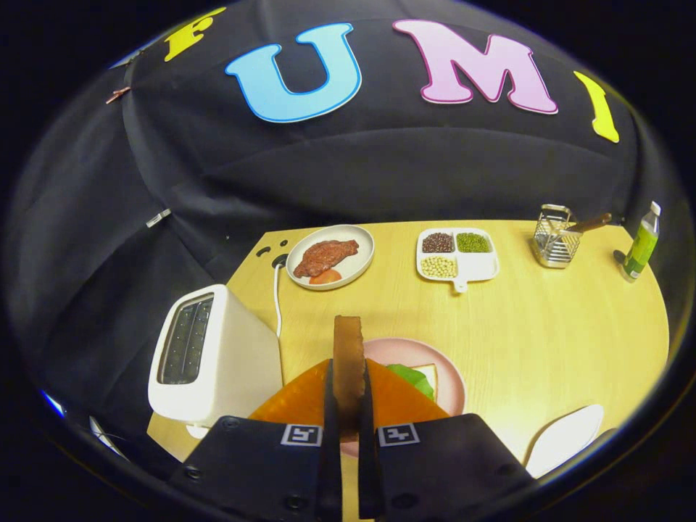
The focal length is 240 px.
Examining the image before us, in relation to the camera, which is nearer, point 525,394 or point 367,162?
point 525,394

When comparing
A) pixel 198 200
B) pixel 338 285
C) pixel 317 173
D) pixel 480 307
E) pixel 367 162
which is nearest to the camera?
pixel 480 307

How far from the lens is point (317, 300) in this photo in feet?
1.50

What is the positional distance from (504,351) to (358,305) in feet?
0.87

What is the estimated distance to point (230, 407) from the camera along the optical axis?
0.18 meters

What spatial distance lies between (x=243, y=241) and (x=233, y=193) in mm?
252

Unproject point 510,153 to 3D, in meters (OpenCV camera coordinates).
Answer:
(0.359, -0.281, 0.384)

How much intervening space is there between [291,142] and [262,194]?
0.23 meters

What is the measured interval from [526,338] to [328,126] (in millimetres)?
607

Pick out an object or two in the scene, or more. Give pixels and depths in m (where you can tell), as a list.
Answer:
- green bottle [641, 246]
- white tray [562, 438]
- bread slice [349, 355]: 0.128 m
- base bread [429, 377]
- toaster [212, 355]: 0.204 m

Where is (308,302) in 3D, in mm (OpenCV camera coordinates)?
(-78, 94, 458)

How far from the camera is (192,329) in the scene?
244 mm

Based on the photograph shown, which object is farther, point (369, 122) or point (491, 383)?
point (369, 122)

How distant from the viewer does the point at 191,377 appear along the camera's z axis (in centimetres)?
18.5

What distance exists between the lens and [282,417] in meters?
0.07

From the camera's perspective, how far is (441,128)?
0.40 metres

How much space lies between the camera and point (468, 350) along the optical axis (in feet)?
0.95

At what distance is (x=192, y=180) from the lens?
26.35 inches
